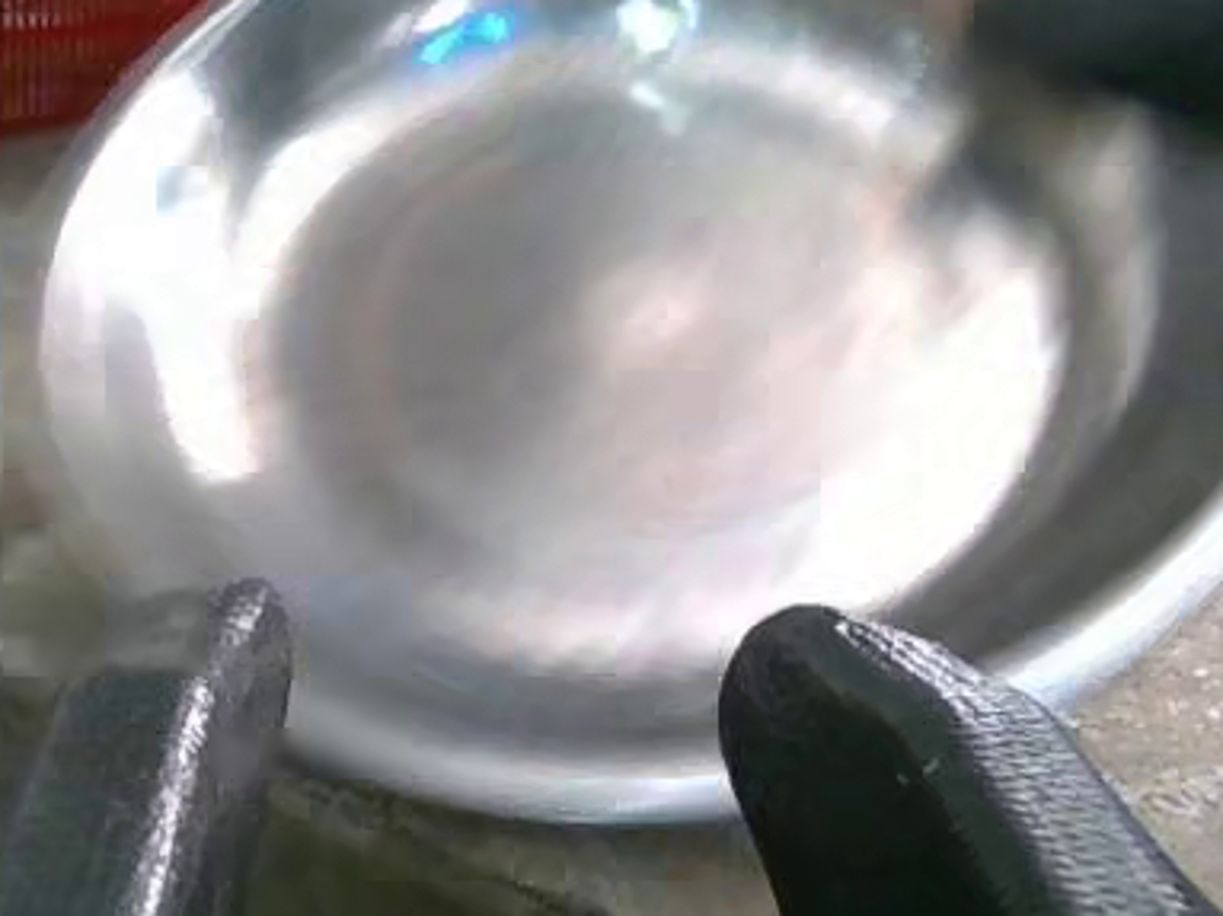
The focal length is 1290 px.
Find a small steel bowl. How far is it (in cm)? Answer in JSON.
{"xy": [573, 282], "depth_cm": 20.7}
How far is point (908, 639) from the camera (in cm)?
8.5
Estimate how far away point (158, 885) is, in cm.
6.1
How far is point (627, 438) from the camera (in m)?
0.191
